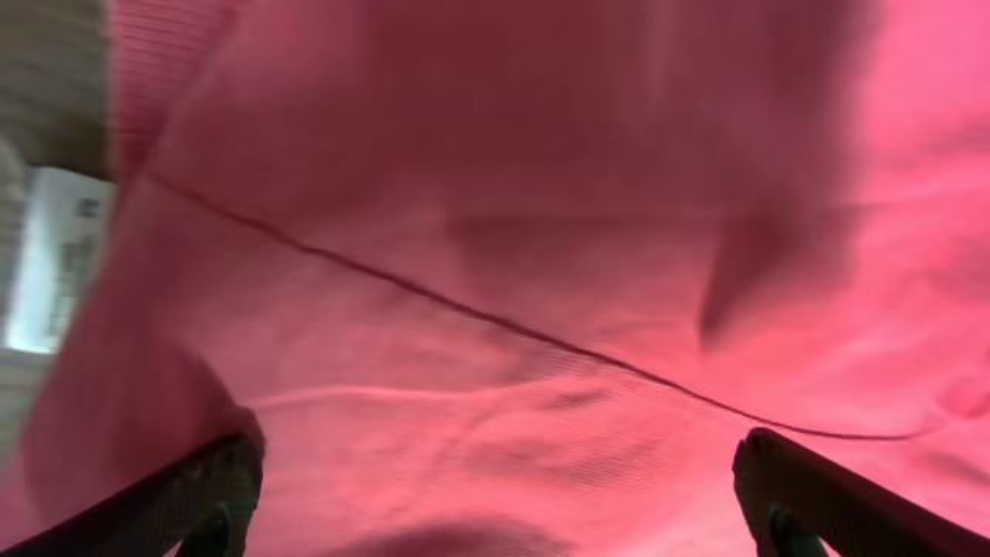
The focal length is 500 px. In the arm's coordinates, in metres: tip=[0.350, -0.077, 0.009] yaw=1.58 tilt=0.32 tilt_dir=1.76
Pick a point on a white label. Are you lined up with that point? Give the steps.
White label: pixel (47, 256)
Where the gripper would land: (469, 402)
Offset right in the image ≈ -0.067 m
Offset up in the image ≈ 0.041 m
Image right, in the arm's axes = (cos(yaw), sin(yaw)) = (cos(1.58), sin(1.58)) = (-0.009, 1.000)
Image up, in the arm's axes = (-sin(yaw), cos(yaw)) = (-1.000, -0.009)
Move = offset right × image right + offset up × image up = -0.067 × (-0.009, 1.000) + 0.041 × (-1.000, -0.009) = (-0.040, -0.067) m
New position = tip + move = (0.350, -0.077) + (-0.040, -0.067) = (0.310, -0.144) m
Distance to move = √((-0.040)² + (-0.067)²) = 0.078 m
Lined up (within 0.02 m)? 0.078 ≥ 0.02, so no
